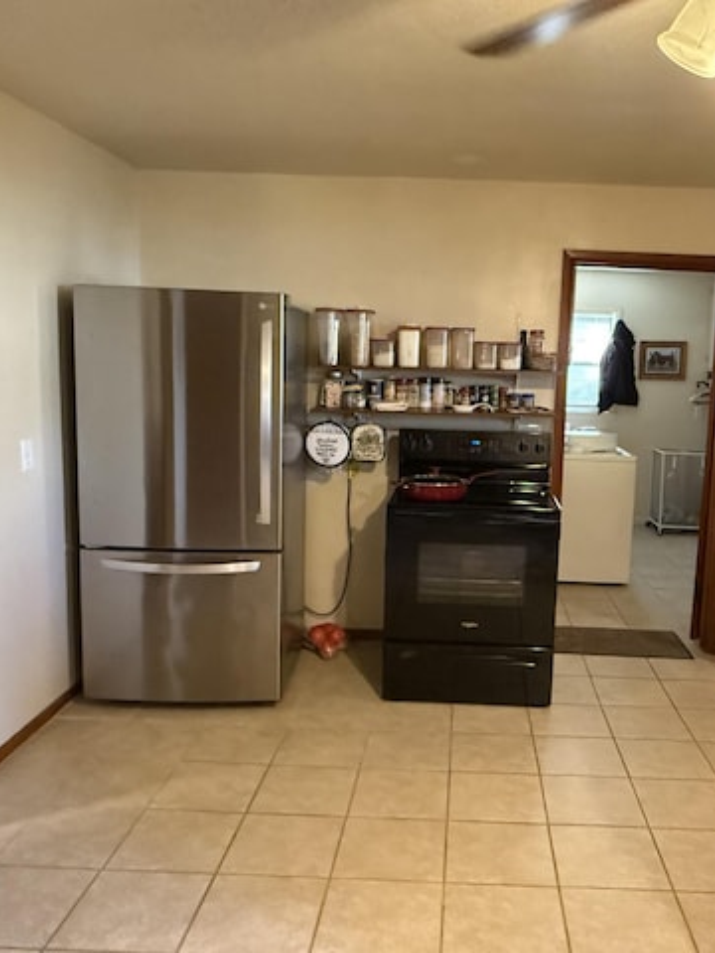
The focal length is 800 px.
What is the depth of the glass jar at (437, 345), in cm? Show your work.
Endpoints: (436, 326), (435, 368)
Physical size ≈ 19.3 cm
Apparent size = √((436 - 435)² + (368 - 326)²) = 42 px
Depth = focal length × physical size / apparent size = 800 × 19.3 / 42 = 367.6 cm
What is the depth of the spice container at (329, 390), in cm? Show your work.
Endpoints: (333, 371), (330, 410)
Physical size ≈ 18.4 cm
Apparent size = √((333 - 330)² + (410 - 371)²) = 39 px
Depth = focal length × physical size / apparent size = 800 × 18.4 / 39 = 377.4 cm
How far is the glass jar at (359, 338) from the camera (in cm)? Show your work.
Endpoints: (358, 308), (354, 367)
Physical size ≈ 27.1 cm
Apparent size = √((358 - 354)² + (367 - 308)²) = 59 px
Depth = focal length × physical size / apparent size = 800 × 27.1 / 59 = 367.5 cm
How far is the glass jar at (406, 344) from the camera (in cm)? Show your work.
Endpoints: (408, 325), (408, 368)
Physical size ≈ 19.7 cm
Apparent size = 368 - 325 = 43 px
Depth = focal length × physical size / apparent size = 800 × 19.7 / 43 = 366.5 cm
